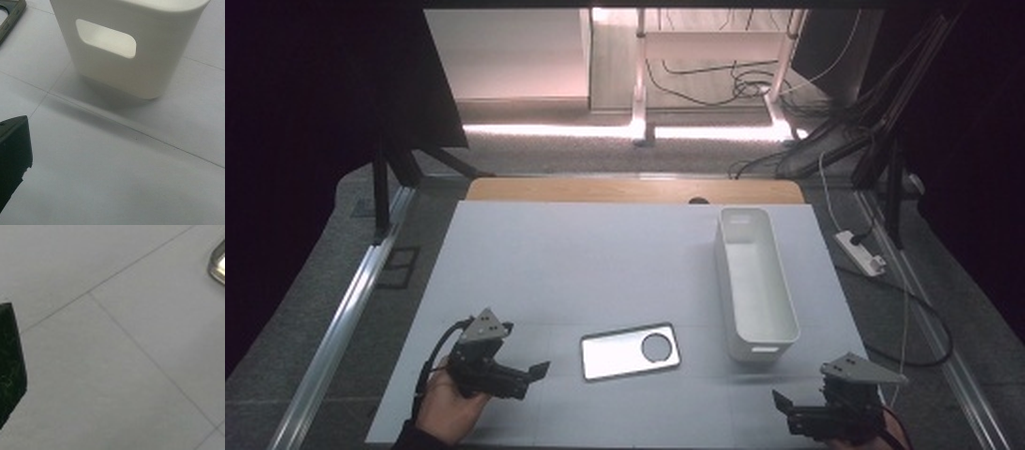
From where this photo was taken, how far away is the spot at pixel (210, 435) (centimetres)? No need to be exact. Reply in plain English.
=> 15 cm, roughly.
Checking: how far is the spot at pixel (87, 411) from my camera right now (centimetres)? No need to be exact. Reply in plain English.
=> I'd estimate 16 cm.
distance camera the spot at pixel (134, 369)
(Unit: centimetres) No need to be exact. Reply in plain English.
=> Looks like 17 cm.
